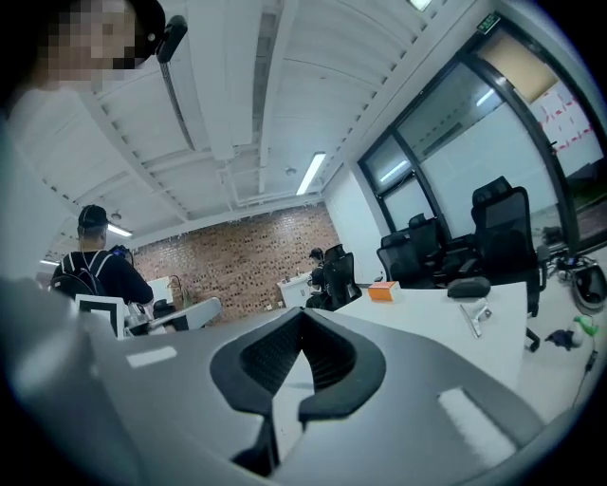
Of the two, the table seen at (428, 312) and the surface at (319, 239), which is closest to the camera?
The table seen at (428, 312)
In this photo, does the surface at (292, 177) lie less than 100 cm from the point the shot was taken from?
No
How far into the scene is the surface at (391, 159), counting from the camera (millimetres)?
2061 mm
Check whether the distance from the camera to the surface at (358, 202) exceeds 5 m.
No
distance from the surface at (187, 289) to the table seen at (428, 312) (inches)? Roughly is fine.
139 in
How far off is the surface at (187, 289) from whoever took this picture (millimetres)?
2346 mm
